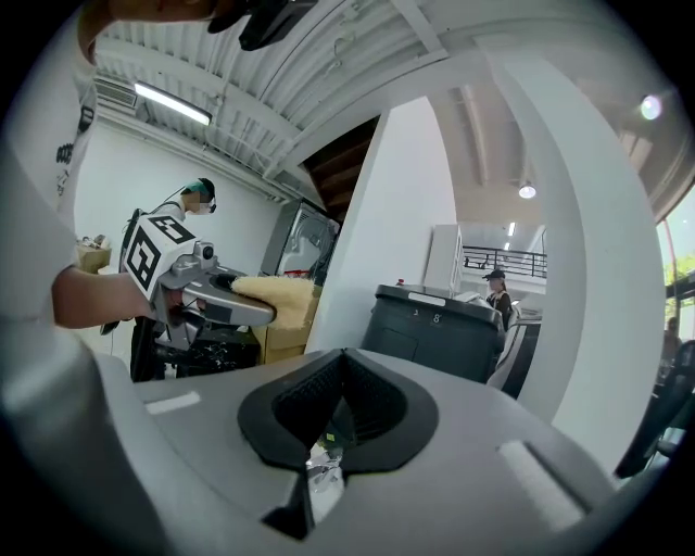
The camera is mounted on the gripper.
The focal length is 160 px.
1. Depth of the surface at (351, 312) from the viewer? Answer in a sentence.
In camera coordinates, the surface at (351, 312) has a depth of 87.0 centimeters.
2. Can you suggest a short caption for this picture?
Wide-angle gripper view of an indoor workspace
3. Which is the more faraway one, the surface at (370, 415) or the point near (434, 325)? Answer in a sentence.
Depth comparison of the surface at (370, 415) and the point near (434, 325): the farther is the point near (434, 325).
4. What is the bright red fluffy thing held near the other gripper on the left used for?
The fluffy thing by the gripper on the left is tan or yellowish rather than red, and its use isn't clear from the photo.
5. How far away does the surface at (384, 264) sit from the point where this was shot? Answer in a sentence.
Looking through the camera, the surface at (384, 264) is about 102.5 centimeters away.
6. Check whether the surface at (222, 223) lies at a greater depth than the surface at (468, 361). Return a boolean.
True
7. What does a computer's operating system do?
It manages the computer's hardware and lets other programs run on it.
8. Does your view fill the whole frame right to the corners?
No, the wide-angle fisheye view leaves the corners of the frame black.
